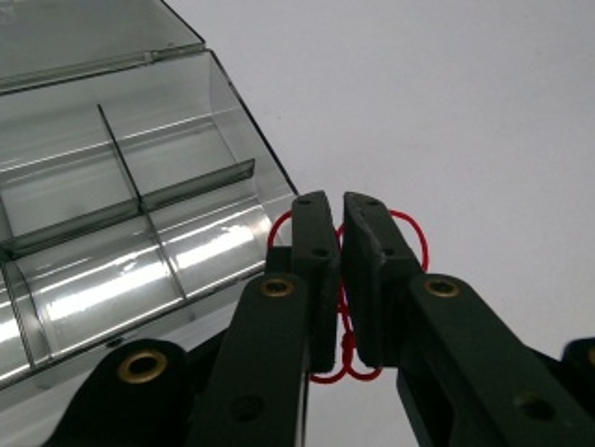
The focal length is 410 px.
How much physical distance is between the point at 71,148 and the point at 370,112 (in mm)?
182

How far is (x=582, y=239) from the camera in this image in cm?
26.1

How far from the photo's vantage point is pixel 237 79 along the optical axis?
0.859ft

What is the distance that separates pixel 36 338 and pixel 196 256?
0.243ft

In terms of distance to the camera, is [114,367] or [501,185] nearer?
[114,367]

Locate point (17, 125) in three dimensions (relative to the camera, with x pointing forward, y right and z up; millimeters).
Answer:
(216, -148, 52)

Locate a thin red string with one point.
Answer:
[348, 345]

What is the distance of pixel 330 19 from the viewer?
307 millimetres

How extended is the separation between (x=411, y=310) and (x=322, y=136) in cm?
19.5

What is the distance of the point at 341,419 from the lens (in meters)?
0.184

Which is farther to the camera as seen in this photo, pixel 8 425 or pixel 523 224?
pixel 523 224

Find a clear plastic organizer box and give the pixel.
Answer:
(80,224)

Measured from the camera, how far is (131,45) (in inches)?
9.57

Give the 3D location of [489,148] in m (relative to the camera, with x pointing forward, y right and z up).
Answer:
(0.281, 0.136, 0.053)

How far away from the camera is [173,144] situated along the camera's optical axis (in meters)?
0.231

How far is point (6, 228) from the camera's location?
0.607 feet

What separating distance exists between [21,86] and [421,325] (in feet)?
0.655

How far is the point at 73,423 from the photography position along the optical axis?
2.00 inches
